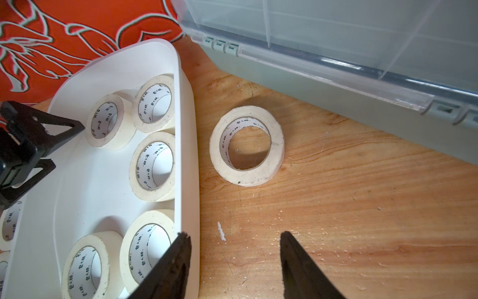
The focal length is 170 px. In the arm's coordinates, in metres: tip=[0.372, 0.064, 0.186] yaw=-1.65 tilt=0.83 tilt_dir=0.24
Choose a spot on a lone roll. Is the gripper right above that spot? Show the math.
Lone roll: pixel (246, 146)
Going straight down, the gripper lands at: (271, 218)
Error right in the image ≈ -0.036 m
Error up in the image ≈ 0.109 m
Image right, in the arm's axes = (cos(yaw), sin(yaw)) = (cos(-1.65), sin(-1.65)) = (-0.079, -0.997)
Image up, in the arm's axes = (-sin(yaw), cos(yaw)) = (0.997, -0.079)
Move = error right × image right + error up × image up = -0.036 × (-0.079, -0.997) + 0.109 × (0.997, -0.079) = (0.112, 0.027) m
Target = tip + move = (0.372, 0.064) + (0.112, 0.027) = (0.484, 0.091) m
Length of the move = √(0.112² + 0.027²) = 0.115 m
Lined up (within 0.02 m)? 0.115 ≥ 0.02, so no
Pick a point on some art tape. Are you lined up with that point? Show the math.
Art tape: pixel (153, 165)
Going straight down, the gripper lands at: (271, 218)
Error right in the image ≈ -0.229 m
Error up in the image ≈ 0.086 m
Image right, in the arm's axes = (cos(yaw), sin(yaw)) = (cos(-1.65), sin(-1.65)) = (-0.079, -0.997)
Image up, in the arm's axes = (-sin(yaw), cos(yaw)) = (0.997, -0.079)
Move = error right × image right + error up × image up = -0.229 × (-0.079, -0.997) + 0.086 × (0.997, -0.079) = (0.104, 0.222) m
Target = tip + move = (0.372, 0.064) + (0.104, 0.222) = (0.476, 0.286) m
Length of the move = √(0.104² + 0.222²) = 0.245 m
Lined up (within 0.02 m)? 0.245 ≥ 0.02, so no
